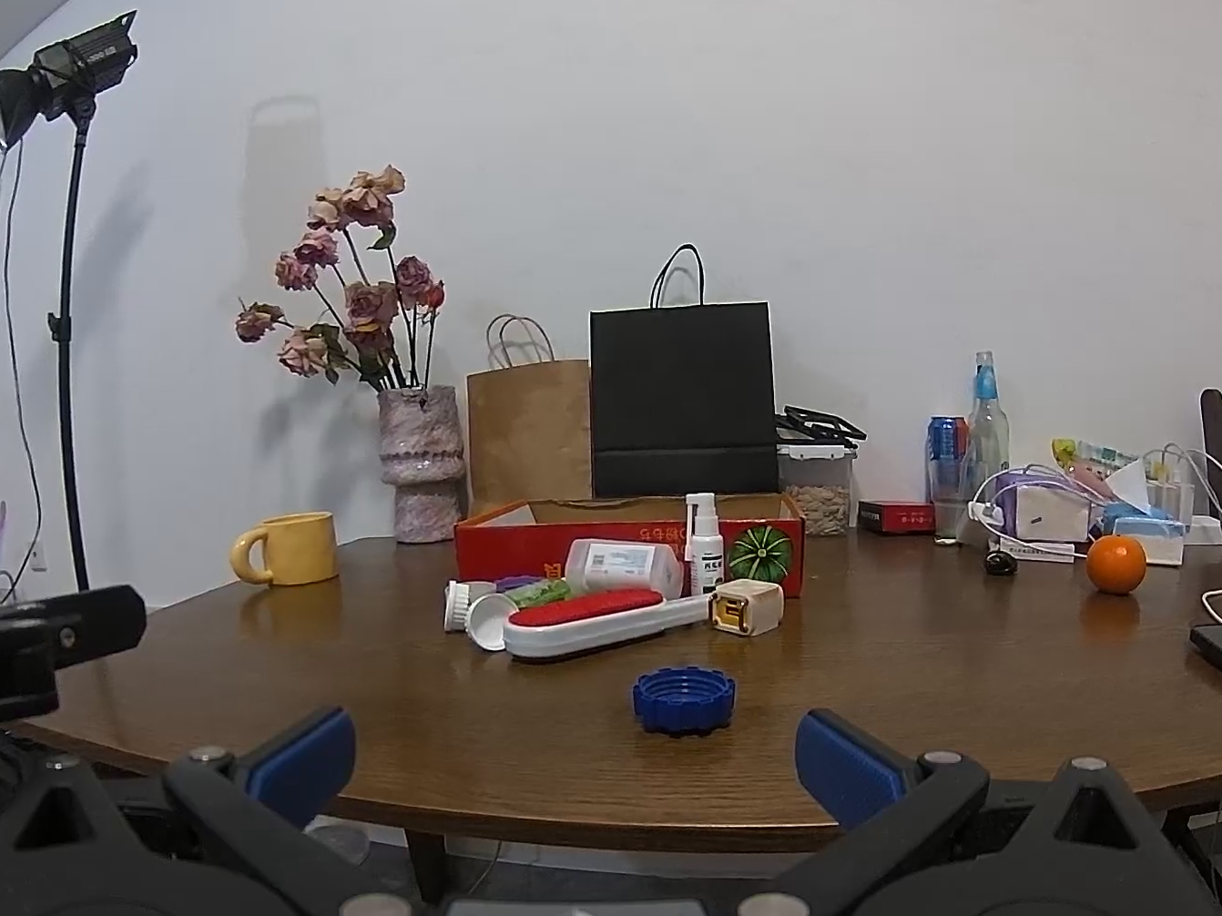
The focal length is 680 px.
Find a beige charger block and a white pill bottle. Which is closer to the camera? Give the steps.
Beige charger block: at (750, 607), depth ≈ 48.3 cm
White pill bottle: at (623, 568), depth ≈ 53.7 cm
Comparison: 48.3 < 53.7
Closer: beige charger block
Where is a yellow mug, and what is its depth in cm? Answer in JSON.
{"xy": [290, 548], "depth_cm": 75.2}
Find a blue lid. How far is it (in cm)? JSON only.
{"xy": [684, 703], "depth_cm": 33.2}
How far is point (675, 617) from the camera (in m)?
0.504
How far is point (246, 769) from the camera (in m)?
0.089
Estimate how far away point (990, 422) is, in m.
0.856
